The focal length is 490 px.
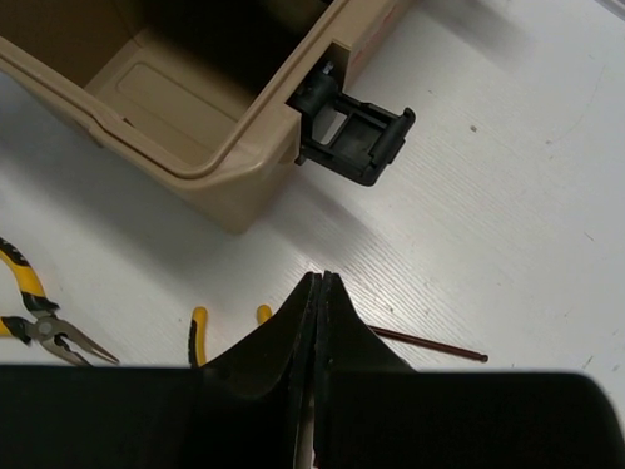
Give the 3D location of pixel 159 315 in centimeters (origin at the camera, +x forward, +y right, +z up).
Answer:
(40.3, -12.2, -6.5)

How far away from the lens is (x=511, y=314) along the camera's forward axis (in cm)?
40.6

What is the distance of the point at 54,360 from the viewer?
39.2 cm

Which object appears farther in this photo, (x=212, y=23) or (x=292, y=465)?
(x=212, y=23)

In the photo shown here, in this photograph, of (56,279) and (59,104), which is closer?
(59,104)

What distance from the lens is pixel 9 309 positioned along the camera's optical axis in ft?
1.319

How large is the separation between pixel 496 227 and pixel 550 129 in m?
0.118

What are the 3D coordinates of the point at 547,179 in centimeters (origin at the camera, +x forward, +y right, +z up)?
(44.1, 21.9, 5.1)

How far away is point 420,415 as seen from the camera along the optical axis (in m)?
0.032

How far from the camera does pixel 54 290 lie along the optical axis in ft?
1.336

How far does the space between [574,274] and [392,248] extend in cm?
16.3

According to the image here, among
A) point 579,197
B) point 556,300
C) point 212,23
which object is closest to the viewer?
point 556,300

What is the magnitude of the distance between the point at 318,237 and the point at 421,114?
0.156 meters

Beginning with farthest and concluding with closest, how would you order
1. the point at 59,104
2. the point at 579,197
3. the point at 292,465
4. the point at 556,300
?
the point at 579,197 > the point at 556,300 > the point at 59,104 > the point at 292,465

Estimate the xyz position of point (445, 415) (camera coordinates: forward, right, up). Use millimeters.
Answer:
(31, 9, -12)

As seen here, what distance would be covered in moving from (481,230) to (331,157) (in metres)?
0.192

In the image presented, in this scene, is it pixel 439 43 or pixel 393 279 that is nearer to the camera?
pixel 393 279

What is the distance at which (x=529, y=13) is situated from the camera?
493mm

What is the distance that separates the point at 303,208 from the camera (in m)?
0.430

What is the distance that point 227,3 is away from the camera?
48.1 centimetres

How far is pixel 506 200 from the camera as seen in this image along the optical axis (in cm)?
43.5

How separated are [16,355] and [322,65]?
1.053ft

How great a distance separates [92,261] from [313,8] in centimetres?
31.1
